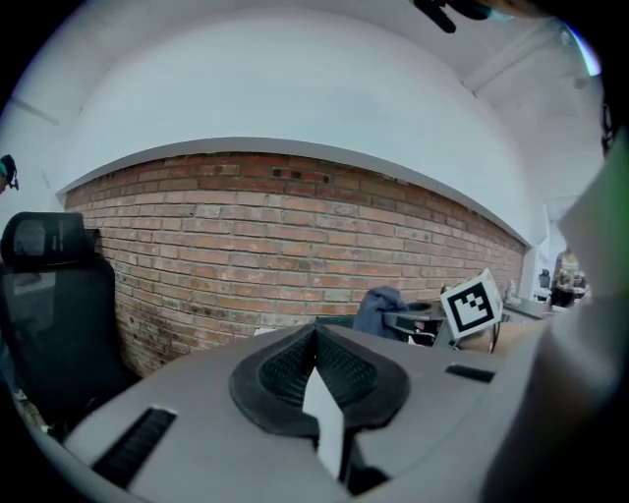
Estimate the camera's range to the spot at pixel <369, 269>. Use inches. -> Relative to the camera, the spot at pixel <369, 269> sits at a depth of 23.8in.
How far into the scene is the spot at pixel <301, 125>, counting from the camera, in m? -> The spot at pixel <301, 125> lies at roughly 0.396m from the camera.
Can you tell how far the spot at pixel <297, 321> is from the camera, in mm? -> The camera sees the spot at pixel <297, 321> at a depth of 577mm.
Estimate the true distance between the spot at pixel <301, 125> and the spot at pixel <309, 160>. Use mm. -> The segment joining the spot at pixel <301, 125> and the spot at pixel <309, 160> has a length of 155mm.
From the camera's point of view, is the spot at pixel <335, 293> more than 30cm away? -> yep
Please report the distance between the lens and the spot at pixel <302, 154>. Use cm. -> The depth of the spot at pixel <302, 154> is 49.0cm.
